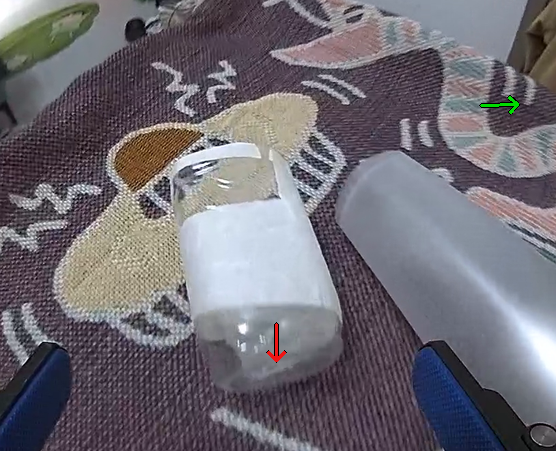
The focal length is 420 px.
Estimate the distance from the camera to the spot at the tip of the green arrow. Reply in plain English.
The spot at the tip of the green arrow is at a depth of 0.29m.
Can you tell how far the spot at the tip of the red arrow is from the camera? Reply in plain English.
From where the picture was taken, the spot at the tip of the red arrow is about 0.16m away.
